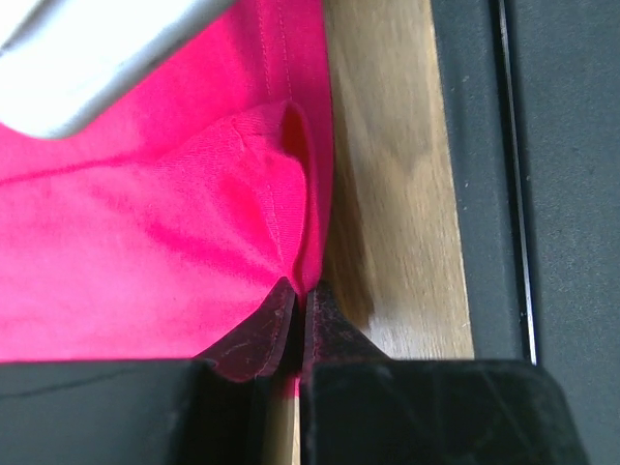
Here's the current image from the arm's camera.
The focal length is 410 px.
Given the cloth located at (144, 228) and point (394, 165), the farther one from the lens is the cloth located at (144, 228).
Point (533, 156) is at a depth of 5 inches.
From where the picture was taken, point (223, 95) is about 6 inches away.
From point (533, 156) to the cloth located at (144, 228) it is 6 inches.
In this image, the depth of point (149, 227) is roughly 7 inches.
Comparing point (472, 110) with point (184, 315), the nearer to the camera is point (472, 110).
